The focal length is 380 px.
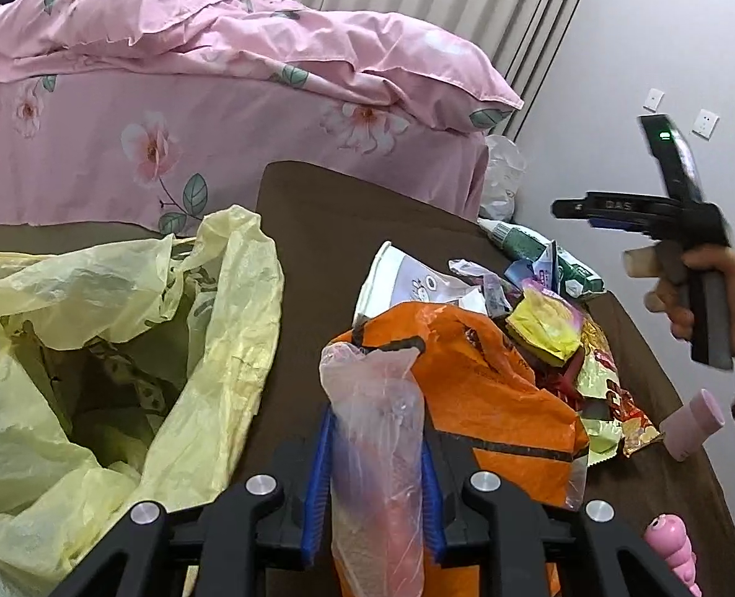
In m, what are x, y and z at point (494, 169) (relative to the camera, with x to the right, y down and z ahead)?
(0.623, -0.642, 1.735)

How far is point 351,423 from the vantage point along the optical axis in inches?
3.75

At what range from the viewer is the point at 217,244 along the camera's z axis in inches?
7.95

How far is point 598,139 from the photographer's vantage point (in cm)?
127.9

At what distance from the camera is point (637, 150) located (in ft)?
3.408

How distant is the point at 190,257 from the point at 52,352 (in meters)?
0.139

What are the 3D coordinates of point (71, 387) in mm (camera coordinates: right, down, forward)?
(-230, 65, 223)

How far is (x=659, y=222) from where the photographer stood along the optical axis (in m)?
0.227

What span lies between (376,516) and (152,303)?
0.187 m

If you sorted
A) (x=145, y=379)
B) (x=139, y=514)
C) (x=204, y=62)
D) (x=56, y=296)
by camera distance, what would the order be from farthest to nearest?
(x=204, y=62)
(x=145, y=379)
(x=56, y=296)
(x=139, y=514)

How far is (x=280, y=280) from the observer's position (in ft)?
0.636

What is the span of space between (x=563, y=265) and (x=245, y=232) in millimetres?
318

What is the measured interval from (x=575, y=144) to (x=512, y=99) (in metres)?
1.410

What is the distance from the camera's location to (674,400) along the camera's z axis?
367 mm

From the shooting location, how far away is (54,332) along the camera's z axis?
0.168m

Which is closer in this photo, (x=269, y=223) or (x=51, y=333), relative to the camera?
(x=51, y=333)

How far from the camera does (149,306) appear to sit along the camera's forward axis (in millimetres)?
203

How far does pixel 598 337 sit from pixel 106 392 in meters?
0.413

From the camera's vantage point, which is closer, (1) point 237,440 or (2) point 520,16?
(1) point 237,440

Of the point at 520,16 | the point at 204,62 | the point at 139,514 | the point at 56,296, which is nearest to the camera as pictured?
the point at 139,514

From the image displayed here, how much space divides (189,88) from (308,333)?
429mm

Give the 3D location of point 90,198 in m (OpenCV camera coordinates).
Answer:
(-0.477, -0.182, 0.514)

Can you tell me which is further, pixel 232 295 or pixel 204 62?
pixel 204 62
